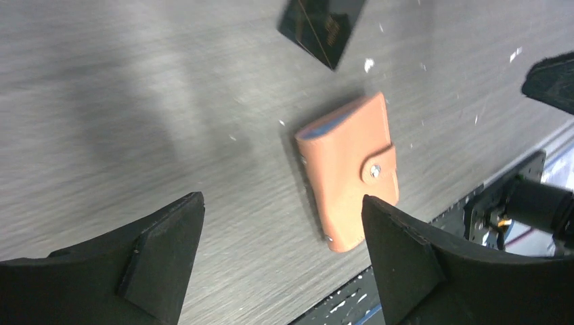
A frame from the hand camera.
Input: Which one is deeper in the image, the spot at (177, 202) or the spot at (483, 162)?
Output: spot at (483, 162)
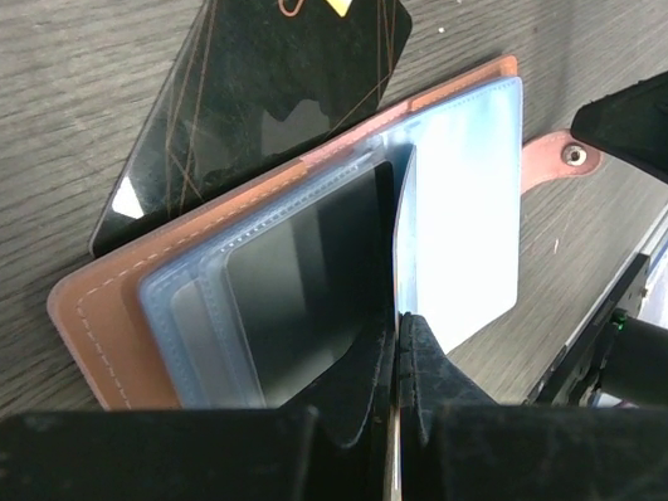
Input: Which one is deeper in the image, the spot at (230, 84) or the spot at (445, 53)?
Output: spot at (445, 53)
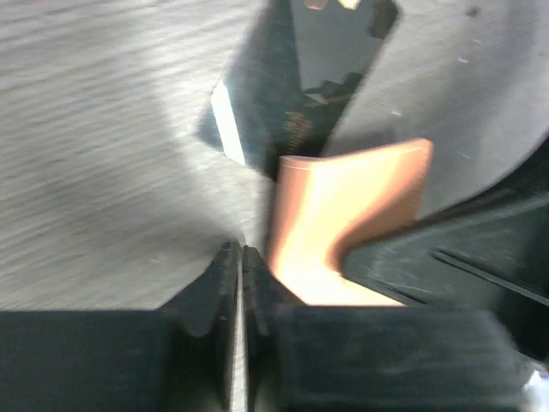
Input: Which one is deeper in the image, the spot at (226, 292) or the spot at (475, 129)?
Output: spot at (475, 129)
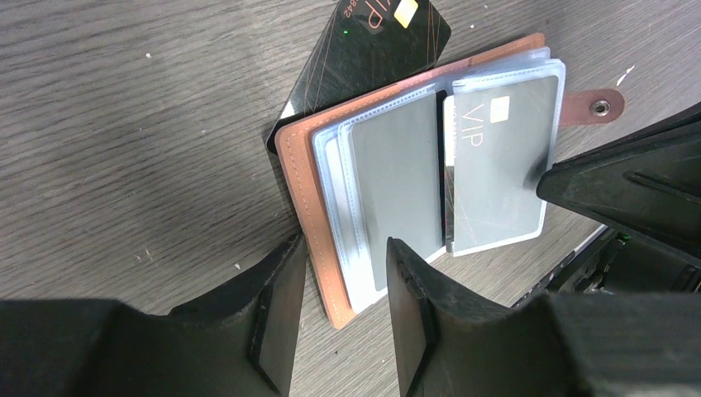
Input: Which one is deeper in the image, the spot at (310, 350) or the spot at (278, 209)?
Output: spot at (310, 350)
